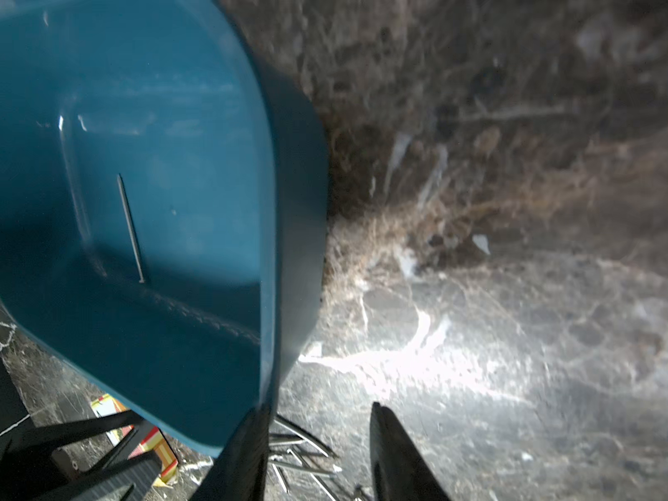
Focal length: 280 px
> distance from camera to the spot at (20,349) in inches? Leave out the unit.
15.5
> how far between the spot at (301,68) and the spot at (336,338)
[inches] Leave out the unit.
5.0
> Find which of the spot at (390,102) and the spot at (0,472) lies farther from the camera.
spot at (0,472)
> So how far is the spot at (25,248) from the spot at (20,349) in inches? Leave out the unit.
13.7
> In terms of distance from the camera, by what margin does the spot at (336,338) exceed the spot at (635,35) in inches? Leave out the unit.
2.7
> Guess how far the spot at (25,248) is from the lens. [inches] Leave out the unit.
7.7
